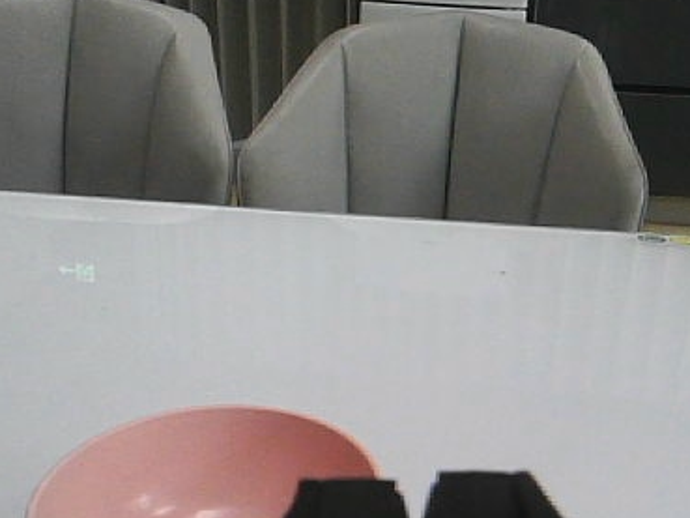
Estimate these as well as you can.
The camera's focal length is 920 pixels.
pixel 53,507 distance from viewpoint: 0.357 m
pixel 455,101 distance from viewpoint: 1.166 m
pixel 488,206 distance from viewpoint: 1.143 m
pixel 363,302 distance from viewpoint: 0.695 m
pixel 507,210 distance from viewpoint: 1.131 m
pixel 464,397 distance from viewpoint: 0.556 m
